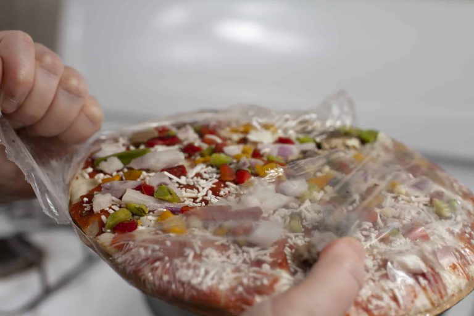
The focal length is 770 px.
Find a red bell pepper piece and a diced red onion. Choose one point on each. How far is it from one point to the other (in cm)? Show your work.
Red bell pepper piece: pixel (163, 141), depth ≈ 44.9 cm
Diced red onion: pixel (146, 200), depth ≈ 38.4 cm
Gap across the image ≈ 3.1 cm
Depth gap = 44.9 - 38.4 = 6.5 cm
Distance = sqrt(gap across the image^2 + depth gap^2) = sqrt(3.1^2 + 6.5^2) = 7.2 cm
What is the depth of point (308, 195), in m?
0.389
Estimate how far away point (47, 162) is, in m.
0.443
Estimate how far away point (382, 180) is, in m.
0.412
